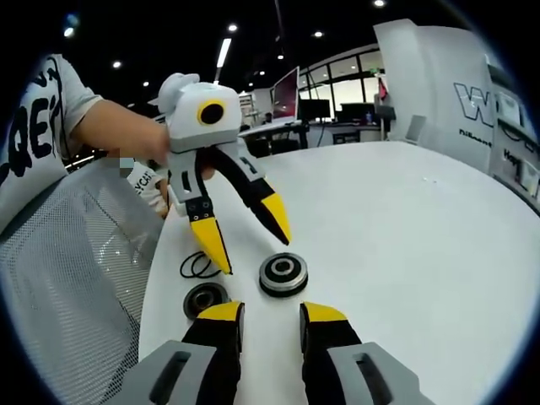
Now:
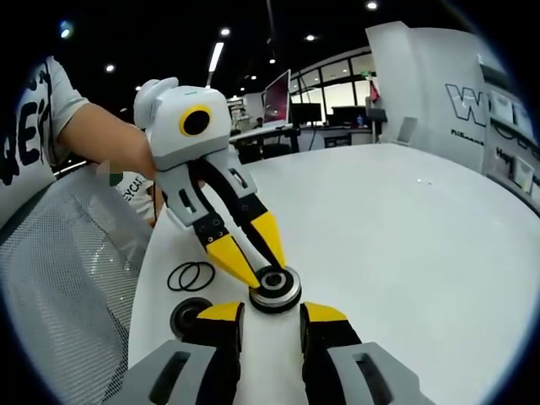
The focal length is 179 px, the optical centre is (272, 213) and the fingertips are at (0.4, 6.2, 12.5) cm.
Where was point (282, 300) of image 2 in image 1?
[289, 284]
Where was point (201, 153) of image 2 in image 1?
[215, 142]
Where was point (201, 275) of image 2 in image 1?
[212, 263]
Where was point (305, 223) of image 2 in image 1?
[313, 215]
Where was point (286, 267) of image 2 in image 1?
[294, 254]
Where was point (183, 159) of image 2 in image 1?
[199, 144]
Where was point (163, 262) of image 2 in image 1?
[176, 250]
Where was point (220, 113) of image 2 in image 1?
[233, 107]
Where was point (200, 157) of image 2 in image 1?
[213, 145]
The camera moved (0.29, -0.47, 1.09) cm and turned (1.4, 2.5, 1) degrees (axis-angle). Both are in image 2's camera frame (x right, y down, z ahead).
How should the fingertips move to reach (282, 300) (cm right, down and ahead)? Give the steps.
Same point in image 1: (289, 284)
Lens distortion: too large to triangulate
Depth ≈ 12.0 cm
Right of the camera ≈ 0.7 cm
Down from the camera ≈ 6.3 cm
Offset = (right, down, depth) - fingertips = (0.7, 6.3, 12.0) - (0.4, 6.2, 12.5) = (0.3, 0.1, -0.5) cm
Between the fingers? yes
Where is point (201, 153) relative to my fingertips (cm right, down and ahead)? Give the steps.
Same point in image 1: (215, 142)
Lens distortion: small
Corrected for the turn = (215, 142) rotated by (-1.4, -2.5, -1) degrees = (206, 147)
Shift in y = 147 - 153 = -6 px, too small to triangulate
Depth ≈ 15.0 cm
Right of the camera ≈ -6.6 cm
Down from the camera ≈ -5.5 cm
Offset = (right, down, depth) - fingertips = (-6.6, -5.5, 15.0) - (0.4, 6.2, 12.5) = (-7.0, -11.7, 2.5) cm
Between the fingers? no
